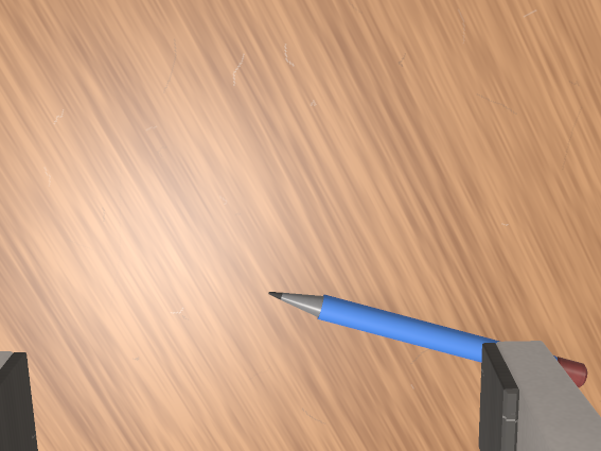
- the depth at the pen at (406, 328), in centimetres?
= 25.4
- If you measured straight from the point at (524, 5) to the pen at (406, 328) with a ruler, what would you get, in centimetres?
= 9.7
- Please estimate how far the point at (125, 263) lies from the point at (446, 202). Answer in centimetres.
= 9.7
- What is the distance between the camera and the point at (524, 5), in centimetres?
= 23.4
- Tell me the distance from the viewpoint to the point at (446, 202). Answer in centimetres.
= 25.0
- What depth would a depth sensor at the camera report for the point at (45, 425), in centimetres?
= 27.5
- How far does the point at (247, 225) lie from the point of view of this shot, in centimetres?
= 25.4
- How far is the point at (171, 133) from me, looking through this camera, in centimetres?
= 24.7
